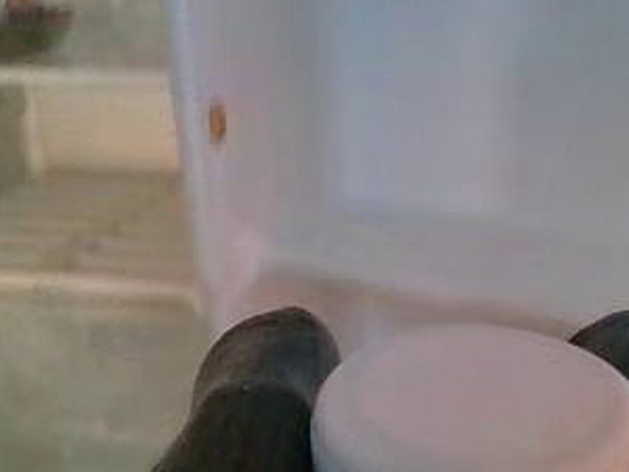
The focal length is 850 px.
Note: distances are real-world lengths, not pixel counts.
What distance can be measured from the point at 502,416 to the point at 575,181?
0.809 ft

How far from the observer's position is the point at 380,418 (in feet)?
0.23

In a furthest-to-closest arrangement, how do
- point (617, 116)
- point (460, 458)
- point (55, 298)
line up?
point (55, 298) > point (617, 116) > point (460, 458)

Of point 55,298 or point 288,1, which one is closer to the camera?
point 288,1

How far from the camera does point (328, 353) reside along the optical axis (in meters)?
0.09

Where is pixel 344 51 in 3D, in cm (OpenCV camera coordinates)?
(1.2, -7.2, 33.8)

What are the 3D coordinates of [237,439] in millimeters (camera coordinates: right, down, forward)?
(-6, 17, 68)

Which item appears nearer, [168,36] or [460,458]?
[460,458]

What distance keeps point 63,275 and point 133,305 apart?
0.06 m

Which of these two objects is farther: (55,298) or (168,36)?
(55,298)

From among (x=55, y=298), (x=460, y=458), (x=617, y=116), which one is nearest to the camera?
(x=460, y=458)

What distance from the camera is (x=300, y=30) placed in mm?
341

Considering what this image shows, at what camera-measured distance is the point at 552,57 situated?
11.49 inches

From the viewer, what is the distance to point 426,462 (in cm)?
6.3

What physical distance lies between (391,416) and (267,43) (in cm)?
28.1

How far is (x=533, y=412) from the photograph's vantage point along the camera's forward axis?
0.07 m

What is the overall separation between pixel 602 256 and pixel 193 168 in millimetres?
150

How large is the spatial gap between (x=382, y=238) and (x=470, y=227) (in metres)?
0.04

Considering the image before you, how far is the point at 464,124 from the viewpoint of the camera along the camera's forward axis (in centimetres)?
31.9

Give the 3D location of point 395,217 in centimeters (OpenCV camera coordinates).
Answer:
(3.2, -0.7, 33.2)

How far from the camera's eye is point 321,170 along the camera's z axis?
35.0cm

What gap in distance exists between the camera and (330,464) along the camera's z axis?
67mm

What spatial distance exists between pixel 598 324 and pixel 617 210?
0.21 metres
